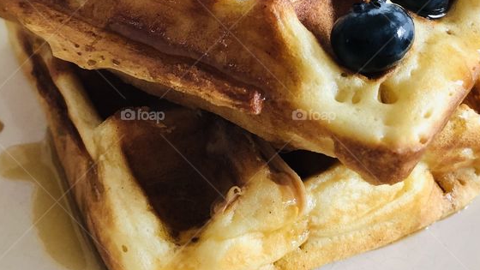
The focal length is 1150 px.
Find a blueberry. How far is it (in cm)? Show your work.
Location: (372, 36)
Opposite edges: (334, 54), (411, 18)
Size in pixels = √((411 − 334)² + (54 − 18)²) = 85 px
Real size ≈ 1.6 cm
Distance from the camera = focal length × real size / size in pixels = 1150 × 1.6 / 85 = 21.6 cm
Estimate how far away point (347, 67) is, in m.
0.225
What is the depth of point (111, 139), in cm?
24.5
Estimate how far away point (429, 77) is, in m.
0.224
